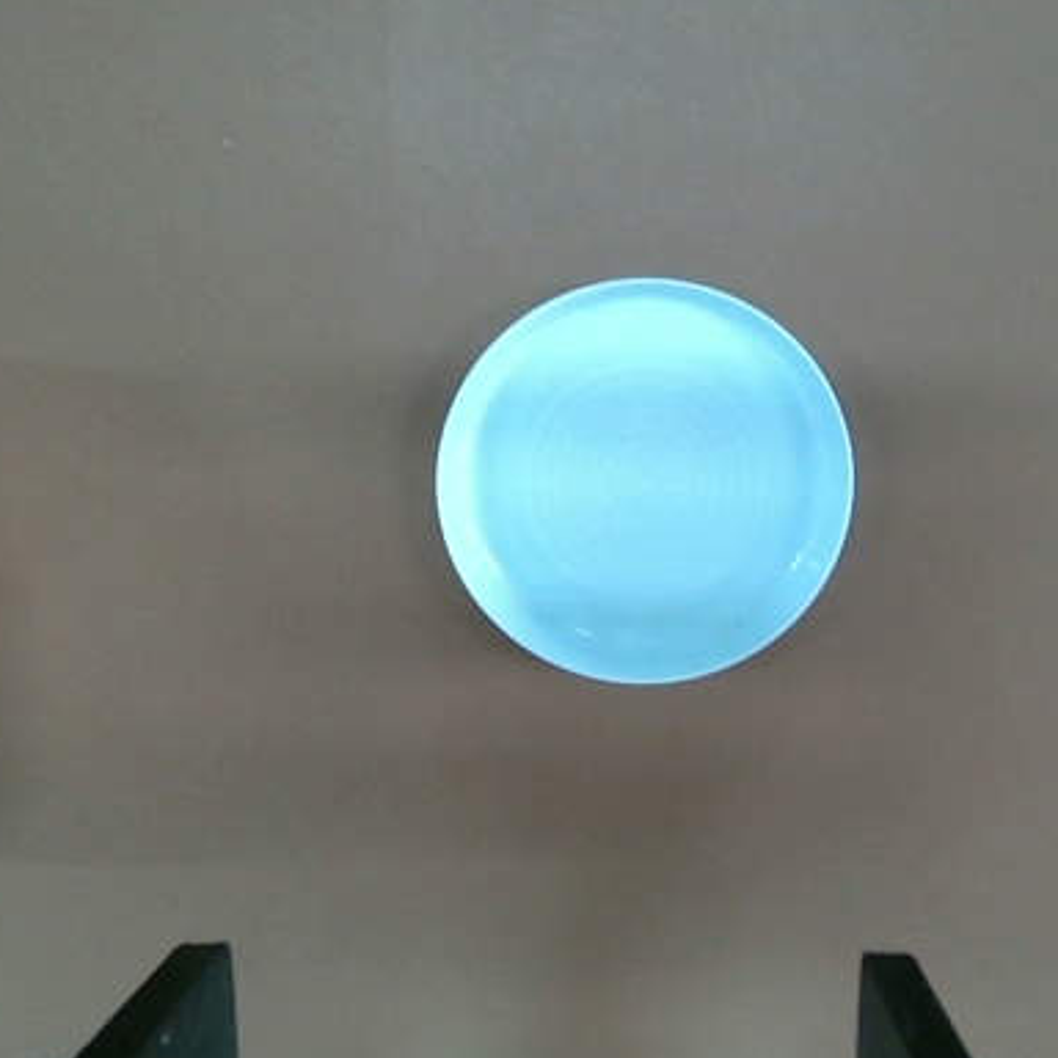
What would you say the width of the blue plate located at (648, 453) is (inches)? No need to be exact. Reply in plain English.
The real-world width of the blue plate located at (648, 453) is close to 7 inches.
